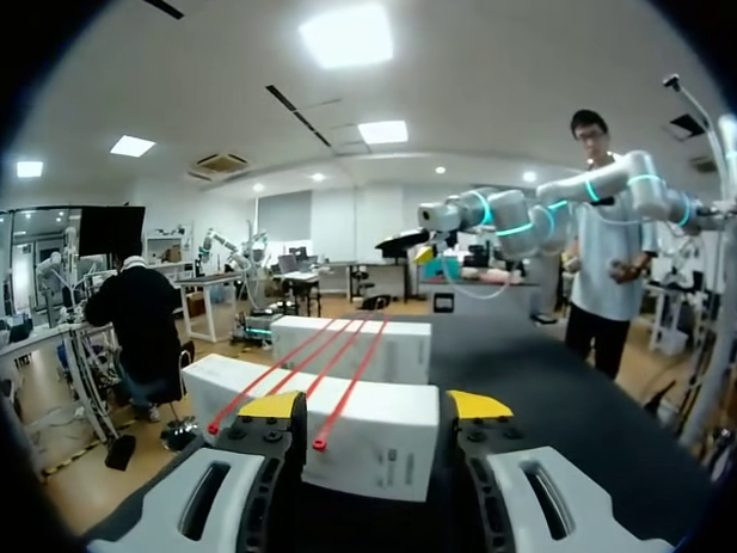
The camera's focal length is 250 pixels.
depth of the spot at (203,120)
201 centimeters.
depth of the spot at (339,292)
525 centimeters.
depth of the spot at (283,215)
551 centimeters.
depth of the spot at (251,271)
276 centimeters.
